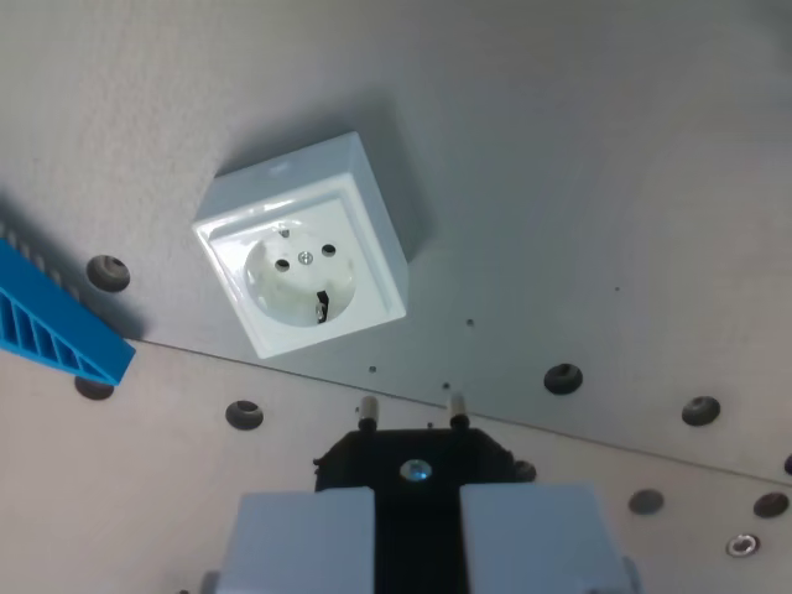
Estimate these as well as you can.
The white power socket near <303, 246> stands 5.0 centimetres high.
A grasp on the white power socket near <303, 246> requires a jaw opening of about 6.7 centimetres.
